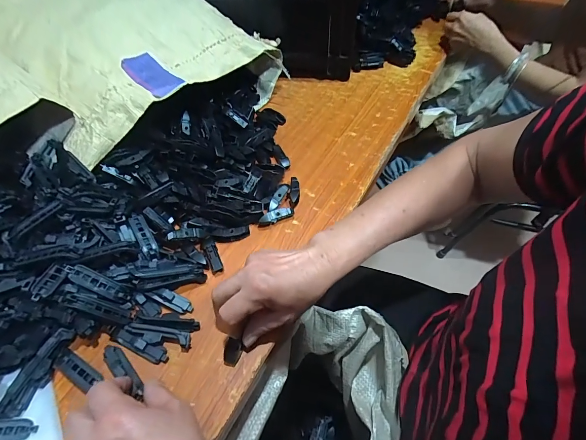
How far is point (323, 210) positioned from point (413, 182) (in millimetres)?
140

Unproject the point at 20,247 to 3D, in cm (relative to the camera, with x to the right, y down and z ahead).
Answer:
(-33.1, 3.3, 37.4)

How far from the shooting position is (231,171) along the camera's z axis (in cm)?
47.7

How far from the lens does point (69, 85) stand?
450 mm

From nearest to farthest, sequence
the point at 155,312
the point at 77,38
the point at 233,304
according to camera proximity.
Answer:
the point at 233,304 < the point at 155,312 < the point at 77,38

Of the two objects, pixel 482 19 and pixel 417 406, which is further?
pixel 482 19

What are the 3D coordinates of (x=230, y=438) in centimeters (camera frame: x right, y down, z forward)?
(-7.3, 25.3, 35.6)

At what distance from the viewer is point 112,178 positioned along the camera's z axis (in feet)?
1.456

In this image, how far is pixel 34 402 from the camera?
1.020 feet

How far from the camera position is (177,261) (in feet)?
1.282

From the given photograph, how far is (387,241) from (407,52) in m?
0.522

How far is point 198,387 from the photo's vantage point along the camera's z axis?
0.322m

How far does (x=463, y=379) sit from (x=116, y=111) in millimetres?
507

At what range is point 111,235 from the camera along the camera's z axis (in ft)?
1.285

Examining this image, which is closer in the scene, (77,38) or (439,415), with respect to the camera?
(439,415)

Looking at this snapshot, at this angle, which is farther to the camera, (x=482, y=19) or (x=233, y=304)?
(x=482, y=19)

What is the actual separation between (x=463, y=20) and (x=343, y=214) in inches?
19.50

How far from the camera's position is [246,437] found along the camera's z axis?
1.190 ft

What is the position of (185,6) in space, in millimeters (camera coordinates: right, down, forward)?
(-179, -355, 513)

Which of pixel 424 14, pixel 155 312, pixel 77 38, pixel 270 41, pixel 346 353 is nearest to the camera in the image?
pixel 155 312

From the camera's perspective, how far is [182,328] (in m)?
0.342

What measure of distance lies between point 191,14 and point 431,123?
560 millimetres

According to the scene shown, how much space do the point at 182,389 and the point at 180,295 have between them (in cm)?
10.3
